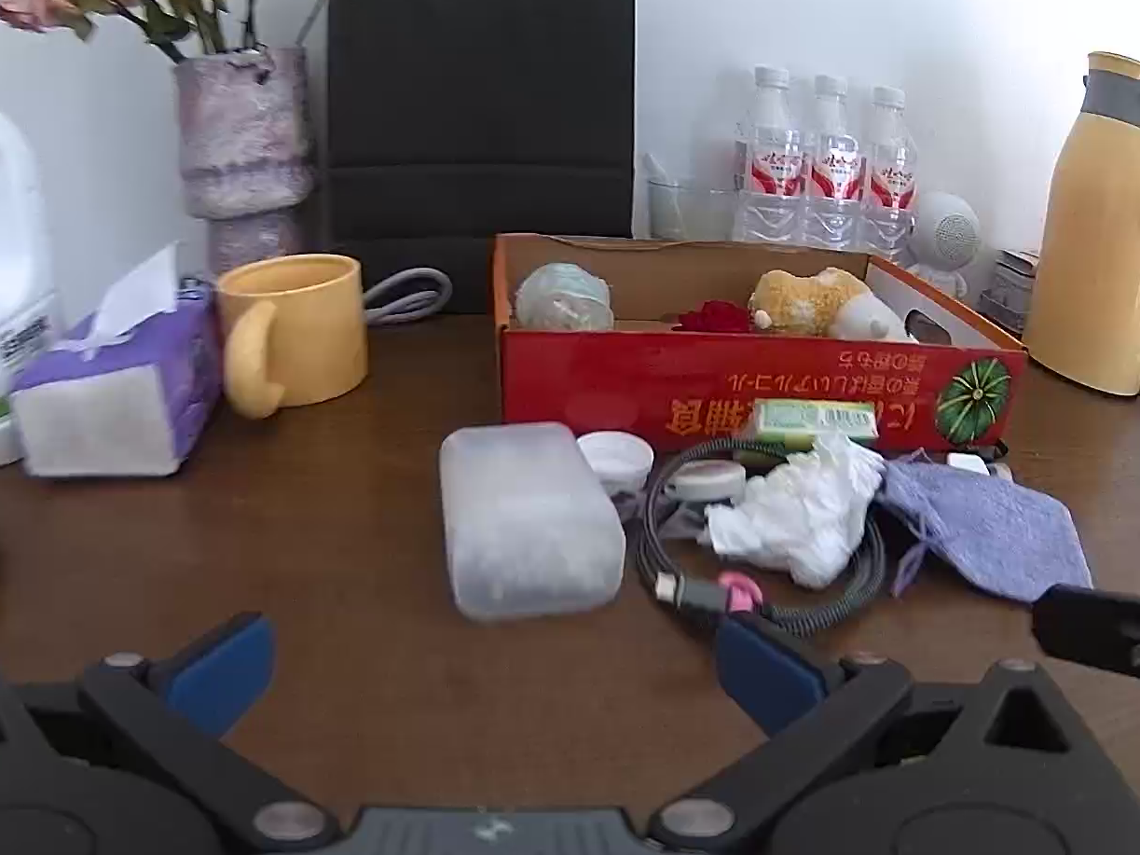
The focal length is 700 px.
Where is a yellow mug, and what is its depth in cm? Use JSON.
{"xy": [292, 312], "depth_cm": 40.0}
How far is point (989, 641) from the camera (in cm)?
23.3
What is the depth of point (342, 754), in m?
0.21
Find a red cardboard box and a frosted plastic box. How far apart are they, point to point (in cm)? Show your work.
Red cardboard box: pixel (649, 380), depth ≈ 35.2 cm
Frosted plastic box: pixel (535, 540), depth ≈ 25.7 cm
Offset in the image plane ≈ 9.4 cm
Depth offset = 35.2 - 25.7 = 9.5 cm
Distance = √(offset in the image plane² + depth offset²) = √(9.4² + 9.5²) = 13.4 cm
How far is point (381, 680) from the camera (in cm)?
23.7
